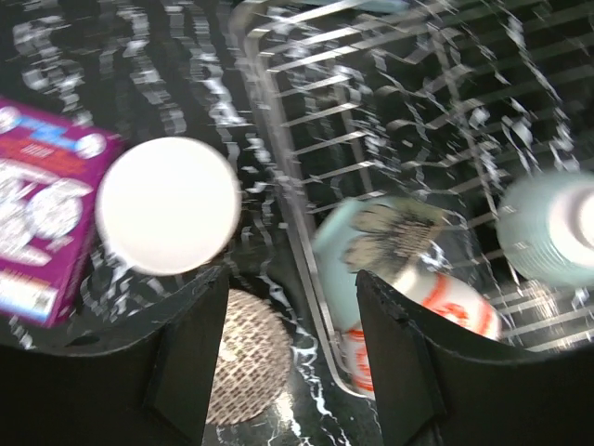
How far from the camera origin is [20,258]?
351mm

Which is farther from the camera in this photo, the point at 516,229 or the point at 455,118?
the point at 455,118

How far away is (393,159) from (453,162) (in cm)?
6.3

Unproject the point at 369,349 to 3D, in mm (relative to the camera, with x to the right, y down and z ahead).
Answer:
(25, 42, 124)

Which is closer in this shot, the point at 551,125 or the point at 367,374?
the point at 367,374

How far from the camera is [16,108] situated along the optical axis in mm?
359

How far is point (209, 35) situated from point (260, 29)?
56 millimetres

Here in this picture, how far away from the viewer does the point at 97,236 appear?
0.376 meters

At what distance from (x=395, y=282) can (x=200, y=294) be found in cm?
15.4

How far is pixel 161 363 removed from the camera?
0.073m

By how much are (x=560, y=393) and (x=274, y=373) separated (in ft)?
0.939

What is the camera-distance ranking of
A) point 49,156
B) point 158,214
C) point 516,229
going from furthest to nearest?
1. point 49,156
2. point 516,229
3. point 158,214

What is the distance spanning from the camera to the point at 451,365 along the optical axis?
61mm

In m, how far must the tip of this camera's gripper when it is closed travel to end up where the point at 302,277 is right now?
0.223

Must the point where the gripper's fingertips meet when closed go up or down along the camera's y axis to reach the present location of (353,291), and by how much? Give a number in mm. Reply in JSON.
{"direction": "down", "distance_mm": 24}

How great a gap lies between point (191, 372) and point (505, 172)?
0.381 meters

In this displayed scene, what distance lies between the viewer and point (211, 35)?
0.389m

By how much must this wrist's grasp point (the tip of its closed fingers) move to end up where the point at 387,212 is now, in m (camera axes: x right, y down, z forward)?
(0.063, -0.029, 0.099)

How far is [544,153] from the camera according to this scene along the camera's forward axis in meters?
0.373

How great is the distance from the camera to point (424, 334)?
8.1cm

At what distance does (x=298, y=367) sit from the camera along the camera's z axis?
0.364m

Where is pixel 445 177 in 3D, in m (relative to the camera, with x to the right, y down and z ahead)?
(0.152, -0.050, 0.374)

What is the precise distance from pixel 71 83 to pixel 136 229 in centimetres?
21.4

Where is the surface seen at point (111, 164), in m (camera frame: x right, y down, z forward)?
(-0.190, -0.063, 0.366)

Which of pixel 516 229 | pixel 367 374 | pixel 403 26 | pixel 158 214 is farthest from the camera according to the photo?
pixel 403 26

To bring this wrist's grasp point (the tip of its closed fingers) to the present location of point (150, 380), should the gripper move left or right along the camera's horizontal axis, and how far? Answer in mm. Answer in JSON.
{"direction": "left", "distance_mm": 26}
